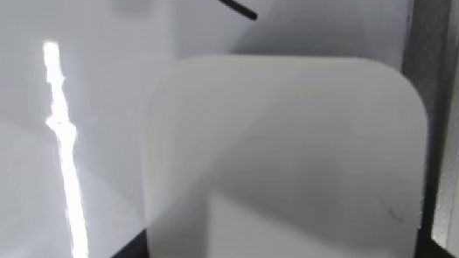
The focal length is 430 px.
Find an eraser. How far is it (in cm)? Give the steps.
Position in the image: (284, 167)
Opposite edges: (148, 220), (420, 220)
Size in the image = 420 − 148 = 272 px
True size ≈ 6.0 cm
Distance = focal length × true size / size in the image = 430 × 6.0 / 272 = 9.5 cm
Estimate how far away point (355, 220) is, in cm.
9.5
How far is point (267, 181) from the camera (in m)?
0.093
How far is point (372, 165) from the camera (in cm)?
9.3
